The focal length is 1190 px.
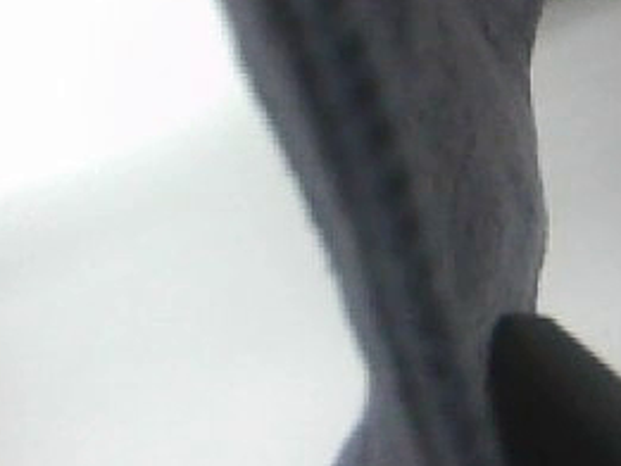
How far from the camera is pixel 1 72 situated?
1.567 ft

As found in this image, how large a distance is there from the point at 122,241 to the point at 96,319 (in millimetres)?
31

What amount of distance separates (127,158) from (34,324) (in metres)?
0.07

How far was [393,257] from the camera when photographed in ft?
0.33

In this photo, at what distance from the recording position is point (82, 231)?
41.4 centimetres

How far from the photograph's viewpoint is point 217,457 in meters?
0.35

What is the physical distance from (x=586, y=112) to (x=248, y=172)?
0.377 ft

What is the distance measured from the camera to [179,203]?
41.3 centimetres

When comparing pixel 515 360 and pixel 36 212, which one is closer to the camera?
pixel 515 360

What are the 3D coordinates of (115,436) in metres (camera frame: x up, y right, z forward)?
(-0.060, -0.058, 0.362)

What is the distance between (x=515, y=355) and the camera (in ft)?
0.37

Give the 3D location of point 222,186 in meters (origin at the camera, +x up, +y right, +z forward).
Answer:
(0.016, -0.031, 0.414)

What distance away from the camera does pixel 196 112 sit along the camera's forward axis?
1.439 feet

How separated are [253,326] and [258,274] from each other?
20mm

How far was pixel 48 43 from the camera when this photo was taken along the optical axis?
0.48 metres

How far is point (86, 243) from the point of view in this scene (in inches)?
16.15

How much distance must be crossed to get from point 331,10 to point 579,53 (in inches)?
13.09

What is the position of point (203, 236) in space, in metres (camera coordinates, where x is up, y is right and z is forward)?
(-0.001, -0.036, 0.402)

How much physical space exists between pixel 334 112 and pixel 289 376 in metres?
0.28
